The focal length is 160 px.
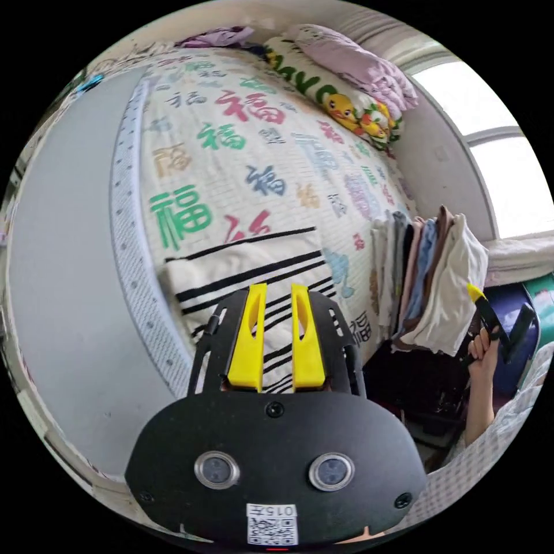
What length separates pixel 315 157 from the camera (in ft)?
1.06

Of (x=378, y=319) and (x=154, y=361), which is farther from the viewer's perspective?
(x=378, y=319)

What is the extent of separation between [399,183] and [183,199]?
3.212ft

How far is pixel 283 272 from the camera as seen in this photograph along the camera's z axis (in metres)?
0.25

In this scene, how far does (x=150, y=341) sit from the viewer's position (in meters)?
0.16

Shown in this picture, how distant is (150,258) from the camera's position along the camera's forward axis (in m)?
0.17

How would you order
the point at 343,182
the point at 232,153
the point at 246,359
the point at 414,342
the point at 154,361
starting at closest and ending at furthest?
1. the point at 246,359
2. the point at 154,361
3. the point at 232,153
4. the point at 414,342
5. the point at 343,182

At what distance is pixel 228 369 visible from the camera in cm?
6.5

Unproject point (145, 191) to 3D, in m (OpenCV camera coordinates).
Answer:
(-0.195, -0.133, 0.166)

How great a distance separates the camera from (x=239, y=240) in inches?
8.50

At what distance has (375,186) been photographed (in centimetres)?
45.9

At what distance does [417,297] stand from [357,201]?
290mm

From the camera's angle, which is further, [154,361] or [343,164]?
[343,164]

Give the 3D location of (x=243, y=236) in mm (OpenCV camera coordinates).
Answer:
(-52, -67, 230)

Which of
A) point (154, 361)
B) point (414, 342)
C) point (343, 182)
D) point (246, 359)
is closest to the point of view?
point (246, 359)

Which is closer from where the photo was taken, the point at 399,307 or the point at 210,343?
the point at 210,343

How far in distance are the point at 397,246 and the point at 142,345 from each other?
0.55m

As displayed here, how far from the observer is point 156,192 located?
174mm

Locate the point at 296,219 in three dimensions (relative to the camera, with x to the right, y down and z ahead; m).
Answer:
(0.033, -0.112, 0.275)

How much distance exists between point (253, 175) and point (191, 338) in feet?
0.90

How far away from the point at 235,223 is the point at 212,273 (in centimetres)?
8.4

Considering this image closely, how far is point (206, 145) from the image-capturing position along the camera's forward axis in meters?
0.21

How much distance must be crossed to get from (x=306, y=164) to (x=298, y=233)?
187 mm
